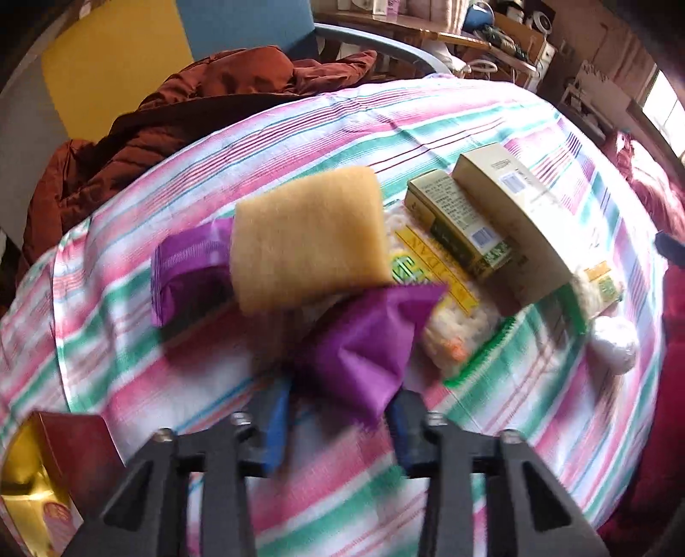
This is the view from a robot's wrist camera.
Of the spot at pixel [433, 165] and the spot at pixel [509, 186], which lies nearer to the camera?
1) the spot at pixel [433, 165]
2) the spot at pixel [509, 186]

2) the spot at pixel [509, 186]

Estimate depth: the spot at pixel [210, 257].
1) 2 cm
2) 3 cm
3) 12 cm
4) 6 cm

3) 12 cm

distance from camera to the spot at pixel [526, 253]?
1) 49 cm
2) 96 cm
3) 12 cm
4) 25 cm

3) 12 cm

I want to know how far the spot at pixel [352, 229] is from the camera.
1) 17 cm
2) 10 cm
3) 28 cm

2) 10 cm

Estimate the distance from the camera to the spot at pixel [155, 414].
1) 12 cm
2) 6 cm
3) 23 cm

1) 12 cm

From where this photo was taken, how far away is the spot at pixel [516, 163]?
1) 13 cm
2) 7 cm

1) 13 cm

